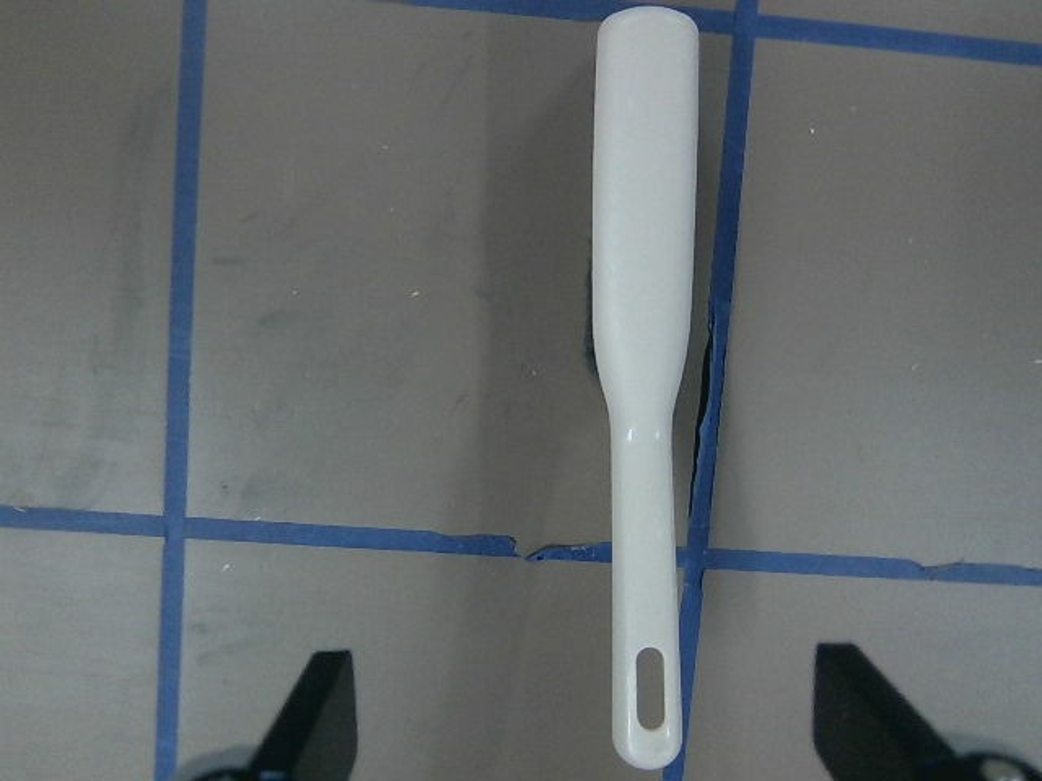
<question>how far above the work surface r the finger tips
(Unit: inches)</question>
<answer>7.2</answer>
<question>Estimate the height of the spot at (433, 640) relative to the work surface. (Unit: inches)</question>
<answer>0.0</answer>
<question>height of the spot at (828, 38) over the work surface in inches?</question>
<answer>0.0</answer>
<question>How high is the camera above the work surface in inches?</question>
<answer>13.2</answer>
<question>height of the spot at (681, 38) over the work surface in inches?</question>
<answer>1.7</answer>
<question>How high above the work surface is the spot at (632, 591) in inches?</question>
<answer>2.9</answer>
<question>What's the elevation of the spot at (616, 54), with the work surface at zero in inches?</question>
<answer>1.6</answer>
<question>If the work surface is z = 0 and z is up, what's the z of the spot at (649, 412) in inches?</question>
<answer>2.2</answer>
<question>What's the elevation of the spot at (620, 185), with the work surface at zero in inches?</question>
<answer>1.7</answer>
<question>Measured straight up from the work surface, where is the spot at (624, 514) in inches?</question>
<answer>2.5</answer>
